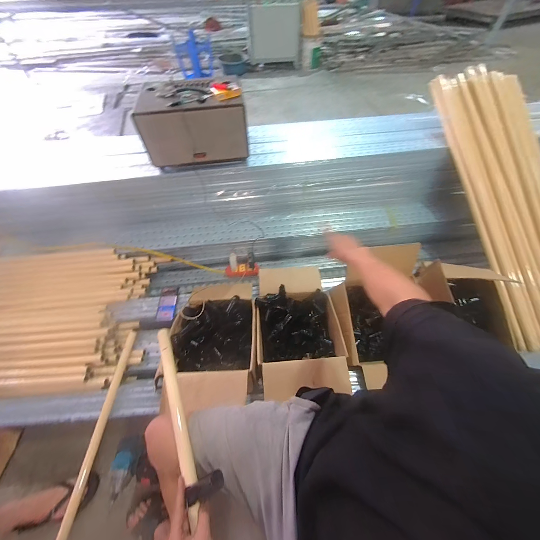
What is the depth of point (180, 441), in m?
0.527
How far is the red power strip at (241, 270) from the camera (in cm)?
118.1
